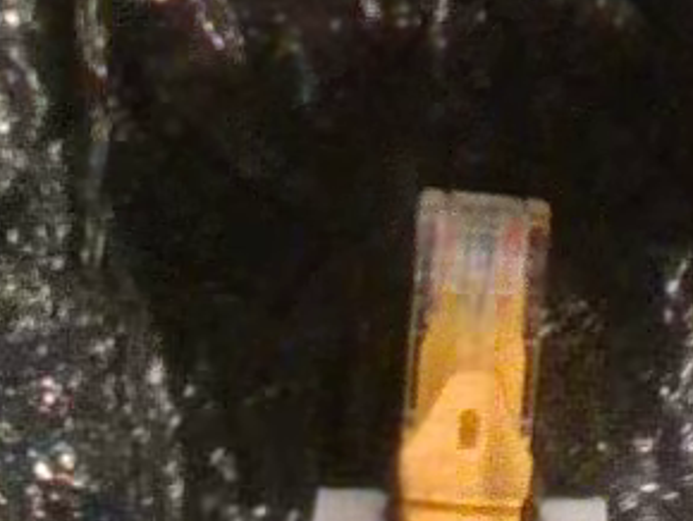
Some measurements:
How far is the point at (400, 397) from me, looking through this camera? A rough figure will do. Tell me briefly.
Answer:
I'd estimate 14 centimeters.
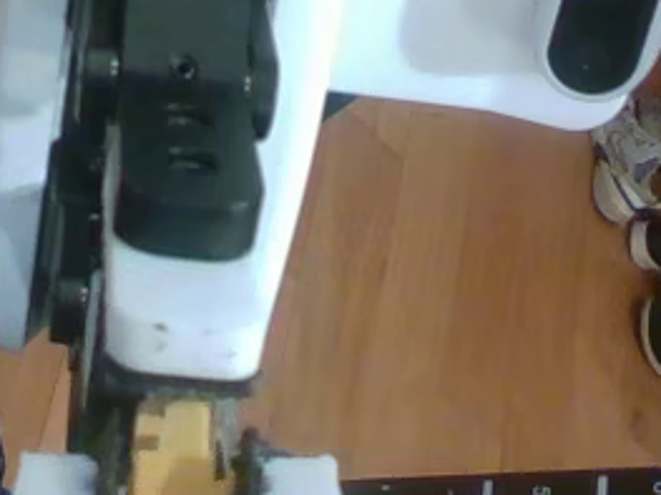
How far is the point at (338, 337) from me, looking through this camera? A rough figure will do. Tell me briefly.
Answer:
I'd estimate 213 centimeters.
